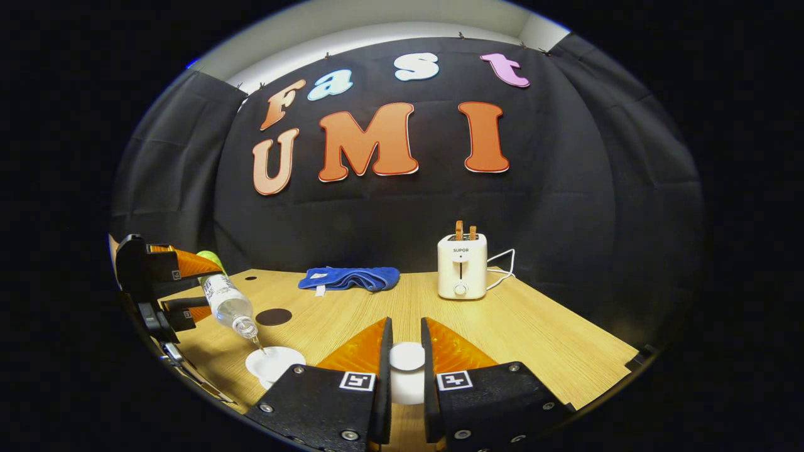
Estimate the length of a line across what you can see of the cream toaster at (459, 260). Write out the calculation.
Real size ≈ 12.1 cm
Opposite edges: (437, 260), (487, 260)
Apparent size = 487 − 437 = 50 px
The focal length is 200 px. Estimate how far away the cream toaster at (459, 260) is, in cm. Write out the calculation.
Distance from the camera = focal length × real size ÷ apparent size = 200 × 12.1 ÷ 50 = 48.4 cm
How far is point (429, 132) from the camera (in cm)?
61.3
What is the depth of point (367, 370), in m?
0.079
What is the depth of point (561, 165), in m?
0.509
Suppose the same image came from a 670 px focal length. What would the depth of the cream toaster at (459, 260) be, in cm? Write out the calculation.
Distance from the camera = focal length × real size ÷ apparent size = 670 × 12.1 ÷ 50 = 162.1 cm
